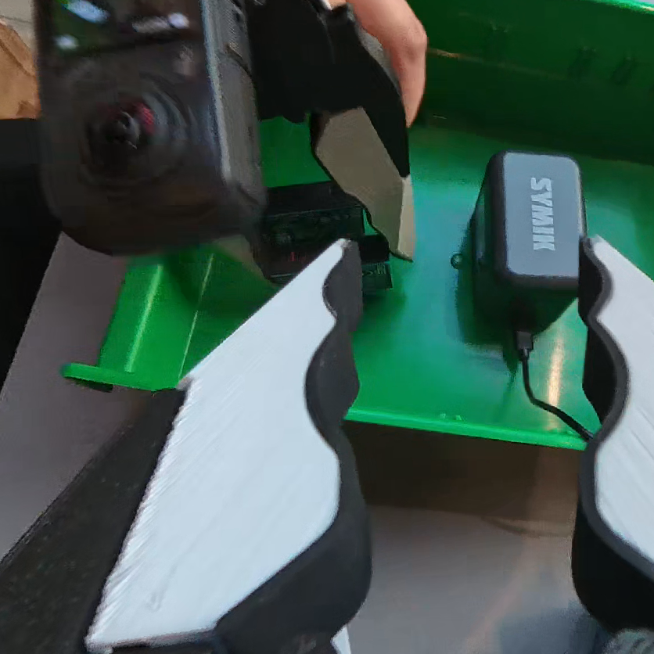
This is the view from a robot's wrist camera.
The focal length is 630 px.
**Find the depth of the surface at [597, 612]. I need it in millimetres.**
72 mm

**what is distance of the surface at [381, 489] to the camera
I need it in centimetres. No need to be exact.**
32 cm

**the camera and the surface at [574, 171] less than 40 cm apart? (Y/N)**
Y

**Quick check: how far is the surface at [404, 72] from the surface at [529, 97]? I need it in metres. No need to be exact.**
0.12 m

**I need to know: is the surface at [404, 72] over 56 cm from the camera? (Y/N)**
N

